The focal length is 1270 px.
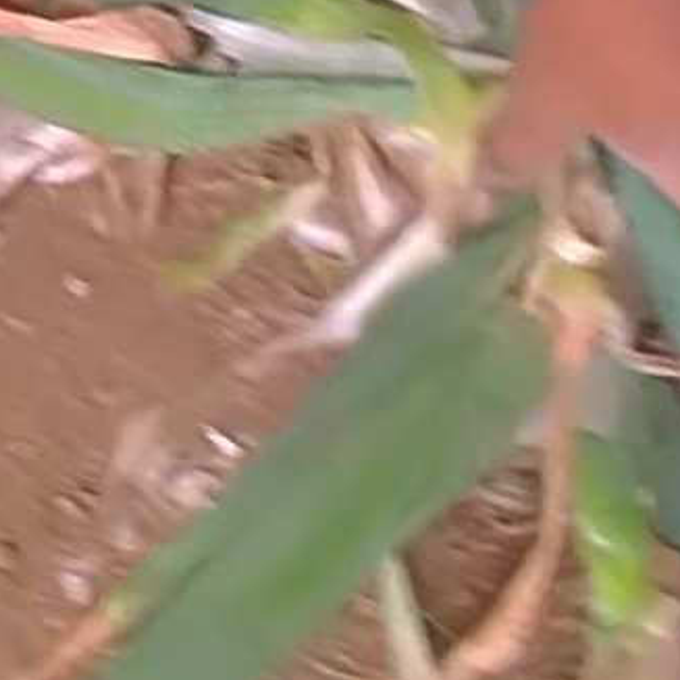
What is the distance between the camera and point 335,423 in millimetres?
393

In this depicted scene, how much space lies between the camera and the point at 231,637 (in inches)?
14.26

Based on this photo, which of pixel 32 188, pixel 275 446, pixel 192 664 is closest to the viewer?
pixel 192 664

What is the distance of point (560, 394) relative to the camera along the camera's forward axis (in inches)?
15.12

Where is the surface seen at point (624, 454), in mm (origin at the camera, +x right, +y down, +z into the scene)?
(88, 36, 406)

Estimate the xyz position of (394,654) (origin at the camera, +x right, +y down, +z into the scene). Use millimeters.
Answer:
(16, 93, 372)

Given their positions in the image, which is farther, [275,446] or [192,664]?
[275,446]

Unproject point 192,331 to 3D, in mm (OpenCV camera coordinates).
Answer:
(-49, -3, 422)

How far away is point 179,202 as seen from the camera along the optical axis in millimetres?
433

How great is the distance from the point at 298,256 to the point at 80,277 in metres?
0.074

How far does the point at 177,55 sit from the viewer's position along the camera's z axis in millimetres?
396

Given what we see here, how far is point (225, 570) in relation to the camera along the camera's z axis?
37.2cm

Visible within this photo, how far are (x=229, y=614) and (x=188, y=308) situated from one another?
0.110m

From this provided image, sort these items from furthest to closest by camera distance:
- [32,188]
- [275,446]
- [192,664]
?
[32,188]
[275,446]
[192,664]

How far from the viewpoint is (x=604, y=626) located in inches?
15.03

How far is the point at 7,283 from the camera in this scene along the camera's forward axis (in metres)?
0.426

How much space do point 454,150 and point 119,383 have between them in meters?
0.131

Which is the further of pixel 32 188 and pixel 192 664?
pixel 32 188

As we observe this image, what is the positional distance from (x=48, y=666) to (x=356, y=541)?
0.101 meters

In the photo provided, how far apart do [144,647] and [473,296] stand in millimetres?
150

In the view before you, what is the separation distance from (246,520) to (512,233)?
12.4cm

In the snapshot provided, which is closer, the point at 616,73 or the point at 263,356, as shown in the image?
the point at 616,73

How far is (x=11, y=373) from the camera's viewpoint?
413 millimetres
